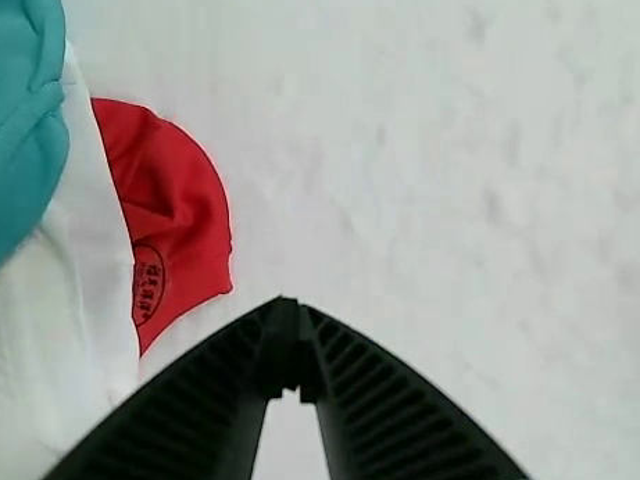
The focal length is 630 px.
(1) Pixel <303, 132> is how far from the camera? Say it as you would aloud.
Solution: Twenty-four centimetres
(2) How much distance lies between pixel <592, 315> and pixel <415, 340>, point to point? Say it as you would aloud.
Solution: Seven centimetres
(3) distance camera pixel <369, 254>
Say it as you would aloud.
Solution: Twenty-four centimetres
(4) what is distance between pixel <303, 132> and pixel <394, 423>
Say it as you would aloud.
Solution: Seventeen centimetres
